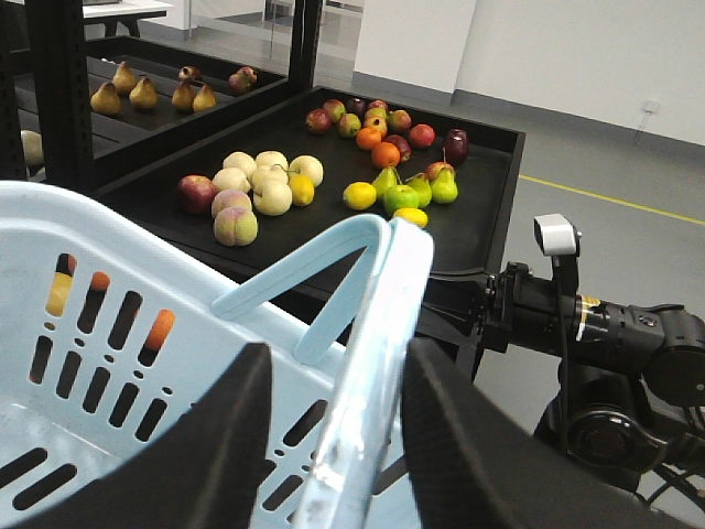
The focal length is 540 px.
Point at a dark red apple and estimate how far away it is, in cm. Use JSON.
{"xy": [196, 192], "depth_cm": 105.3}
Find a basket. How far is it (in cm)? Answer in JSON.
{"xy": [89, 396], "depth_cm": 35.1}
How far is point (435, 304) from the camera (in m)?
0.478
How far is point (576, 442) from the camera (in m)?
0.460
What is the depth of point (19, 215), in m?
0.269
